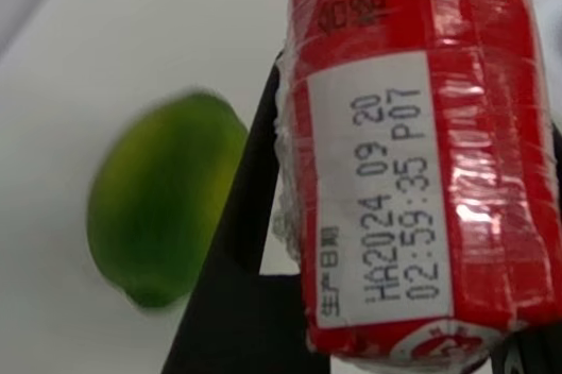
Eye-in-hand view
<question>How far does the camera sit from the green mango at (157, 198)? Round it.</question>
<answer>Approximately 0.26 m.</answer>
